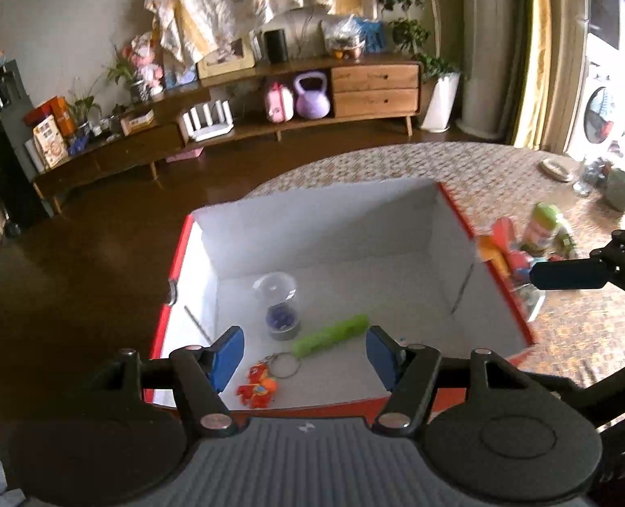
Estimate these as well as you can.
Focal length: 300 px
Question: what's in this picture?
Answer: A gripper reaches toward an open box on a round table, with a clear cup, a keychain and a green stick-like item inside the box.

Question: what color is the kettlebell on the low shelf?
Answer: Light purple

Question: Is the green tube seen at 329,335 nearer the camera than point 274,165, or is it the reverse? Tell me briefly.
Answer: Looks like the green tube seen at 329,335.

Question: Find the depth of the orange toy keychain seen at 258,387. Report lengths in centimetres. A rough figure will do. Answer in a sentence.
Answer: It's 26 centimeters away.

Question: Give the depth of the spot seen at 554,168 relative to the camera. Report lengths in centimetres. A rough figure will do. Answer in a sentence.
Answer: It's 51 centimeters away.

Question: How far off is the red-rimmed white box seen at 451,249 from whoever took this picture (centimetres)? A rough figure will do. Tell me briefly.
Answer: Around 30 centimeters.

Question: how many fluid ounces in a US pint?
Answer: 16 fluid ounces

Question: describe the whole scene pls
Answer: A gripper with blue-tipped fingers is over an open white box on a table with a patterned cloth, and a few small items sit in the box. More small items are on the table to the right. Behind it is a dark floor and a long wooden sideboard with plants, a router and a kettlebell, plus a washing machine at the far right.

